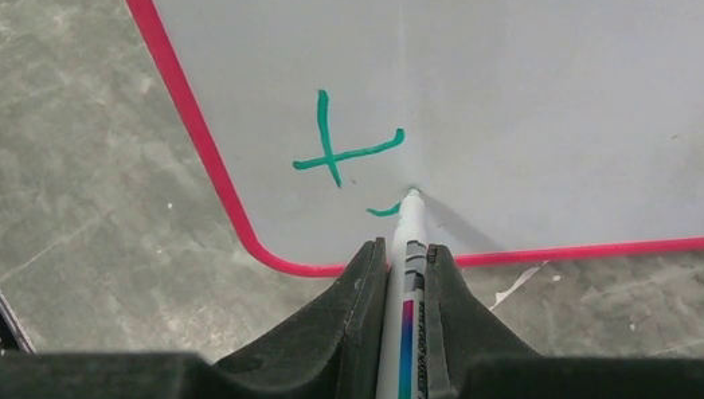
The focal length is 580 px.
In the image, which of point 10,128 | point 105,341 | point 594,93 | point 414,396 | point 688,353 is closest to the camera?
point 414,396

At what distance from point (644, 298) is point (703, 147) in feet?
0.26

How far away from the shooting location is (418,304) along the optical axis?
0.12m

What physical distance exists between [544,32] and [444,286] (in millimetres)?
81

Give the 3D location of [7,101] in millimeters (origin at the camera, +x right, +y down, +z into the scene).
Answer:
(-163, -47, 299)

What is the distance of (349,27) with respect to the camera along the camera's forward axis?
0.15m

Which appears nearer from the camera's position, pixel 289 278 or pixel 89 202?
pixel 289 278

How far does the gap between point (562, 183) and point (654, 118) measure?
3.7cm

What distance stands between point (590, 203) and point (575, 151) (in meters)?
0.03

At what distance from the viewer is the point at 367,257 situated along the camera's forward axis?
0.13 metres

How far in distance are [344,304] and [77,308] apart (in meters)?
0.21

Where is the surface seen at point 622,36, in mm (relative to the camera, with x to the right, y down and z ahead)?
(74, -44, 150)

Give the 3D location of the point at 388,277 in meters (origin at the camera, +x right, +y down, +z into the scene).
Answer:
(0.009, 0.018, 0.136)

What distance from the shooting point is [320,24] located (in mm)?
154

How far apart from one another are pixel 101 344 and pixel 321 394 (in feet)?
0.76

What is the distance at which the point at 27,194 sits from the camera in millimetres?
287

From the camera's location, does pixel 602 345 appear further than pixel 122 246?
No

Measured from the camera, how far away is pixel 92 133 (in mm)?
288

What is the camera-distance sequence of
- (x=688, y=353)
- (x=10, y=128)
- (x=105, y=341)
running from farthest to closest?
(x=10, y=128) → (x=105, y=341) → (x=688, y=353)

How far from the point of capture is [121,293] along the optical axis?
269mm

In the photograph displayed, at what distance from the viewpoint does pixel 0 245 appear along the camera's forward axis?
0.930 ft

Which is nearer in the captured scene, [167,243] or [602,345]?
[602,345]

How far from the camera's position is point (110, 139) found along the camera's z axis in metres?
0.29
